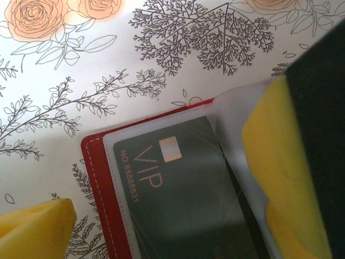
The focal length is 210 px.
Given the spot at pixel (292, 47) and the spot at pixel (120, 205), return the one farther from the camera.
the spot at pixel (292, 47)
What's farther from the viewpoint: the spot at pixel (2, 66) or the red card holder at pixel (96, 177)?
the spot at pixel (2, 66)
Let me know the depth of the spot at pixel (250, 184). A rough figure will do.
around 95 mm
Find the depth of the spot at pixel (15, 225). A rough figure will do.
around 70 mm
